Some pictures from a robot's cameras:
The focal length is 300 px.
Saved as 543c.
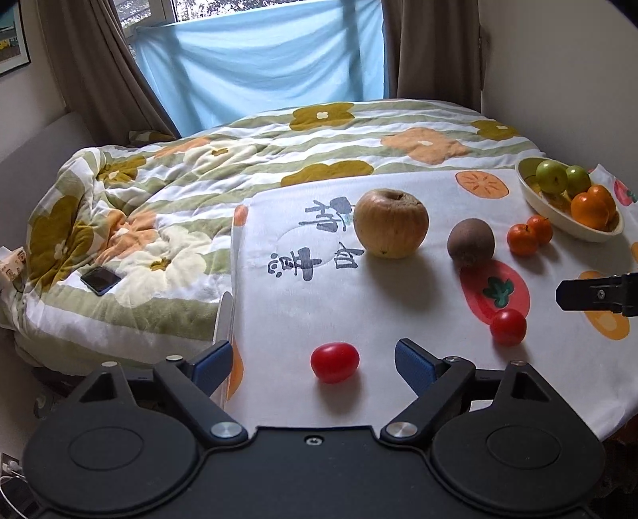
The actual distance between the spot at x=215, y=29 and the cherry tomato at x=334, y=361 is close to 166.3 centimetres.
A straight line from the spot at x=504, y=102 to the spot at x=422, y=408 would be 162.8 centimetres long.
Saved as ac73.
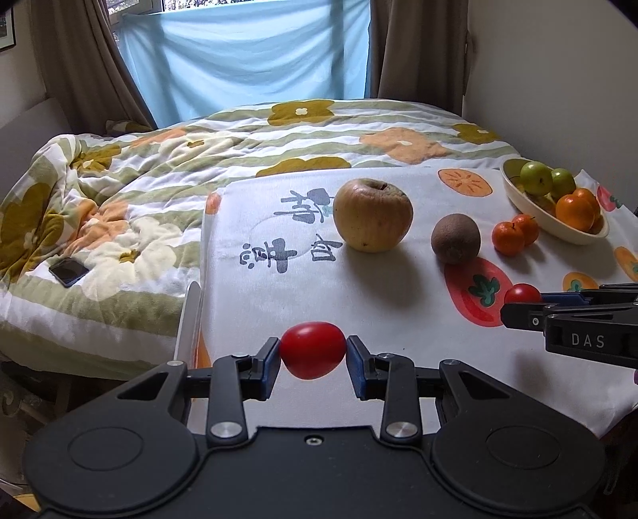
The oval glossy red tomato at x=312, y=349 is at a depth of 13.6 centimetres.
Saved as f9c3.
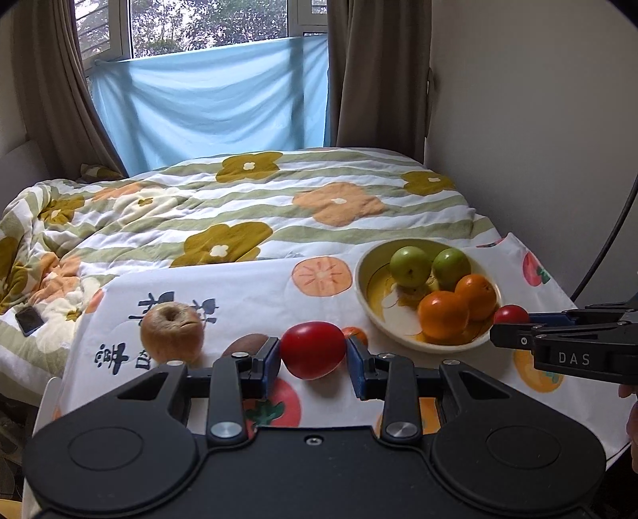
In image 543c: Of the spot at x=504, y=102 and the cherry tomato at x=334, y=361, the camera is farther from the spot at x=504, y=102.
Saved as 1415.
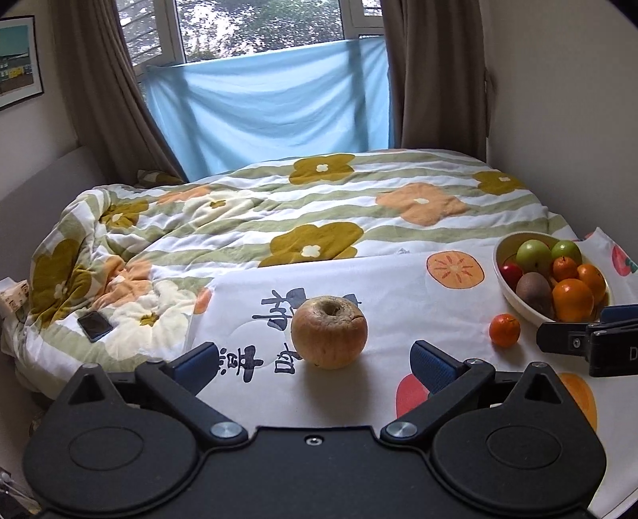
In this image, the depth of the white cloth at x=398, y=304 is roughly 35.0 centimetres.
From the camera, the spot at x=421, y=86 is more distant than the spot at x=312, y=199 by 17.4 centimetres.
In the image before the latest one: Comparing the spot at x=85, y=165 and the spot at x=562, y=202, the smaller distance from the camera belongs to the spot at x=562, y=202.
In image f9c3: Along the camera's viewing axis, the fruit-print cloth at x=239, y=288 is 40.0 centimetres out.
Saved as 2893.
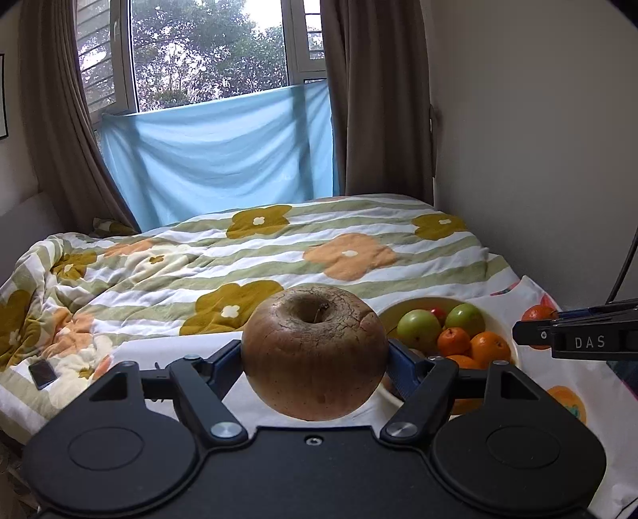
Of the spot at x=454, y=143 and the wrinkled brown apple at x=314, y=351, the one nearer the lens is the wrinkled brown apple at x=314, y=351.
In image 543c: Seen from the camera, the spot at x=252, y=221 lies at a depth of 36.7 centimetres.
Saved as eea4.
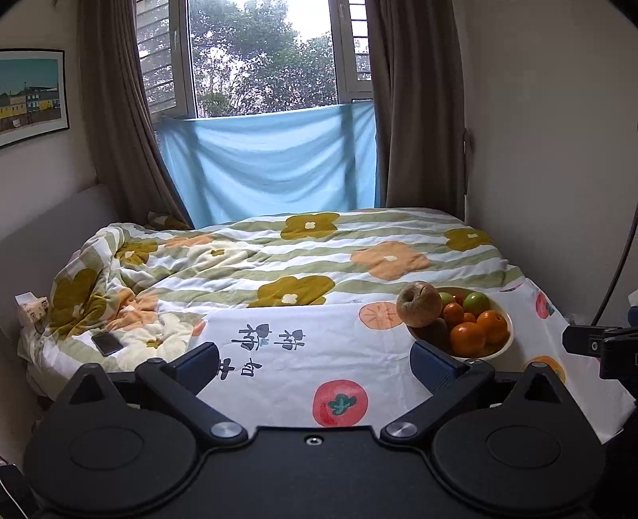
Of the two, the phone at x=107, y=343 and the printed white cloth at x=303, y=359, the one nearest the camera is the printed white cloth.
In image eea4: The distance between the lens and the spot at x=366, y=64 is 142.0 centimetres.
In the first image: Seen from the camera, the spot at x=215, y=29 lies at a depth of 106.5 centimetres.
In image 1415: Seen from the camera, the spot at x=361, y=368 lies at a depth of 28.9 centimetres.
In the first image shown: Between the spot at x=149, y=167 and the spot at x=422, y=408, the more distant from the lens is the spot at x=149, y=167.
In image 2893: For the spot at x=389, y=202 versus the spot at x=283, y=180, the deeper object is the spot at x=283, y=180.
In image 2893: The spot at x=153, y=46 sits 107.7 centimetres from the camera.
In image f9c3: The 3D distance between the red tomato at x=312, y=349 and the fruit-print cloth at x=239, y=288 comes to 28.3 centimetres.
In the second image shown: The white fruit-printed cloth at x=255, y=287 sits 25.8 centimetres from the camera.
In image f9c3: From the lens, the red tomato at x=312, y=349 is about 13.6 centimetres away.
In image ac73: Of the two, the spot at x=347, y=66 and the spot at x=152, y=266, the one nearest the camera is the spot at x=152, y=266.
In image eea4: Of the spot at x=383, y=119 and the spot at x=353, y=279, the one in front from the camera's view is the spot at x=353, y=279.
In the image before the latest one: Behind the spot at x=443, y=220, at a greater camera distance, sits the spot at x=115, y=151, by 23.5 centimetres.
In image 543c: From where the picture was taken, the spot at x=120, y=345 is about 52.1 centimetres away.
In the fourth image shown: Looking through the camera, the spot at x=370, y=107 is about 142.7 centimetres away.
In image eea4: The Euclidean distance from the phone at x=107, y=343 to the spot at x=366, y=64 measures 189.2 centimetres.
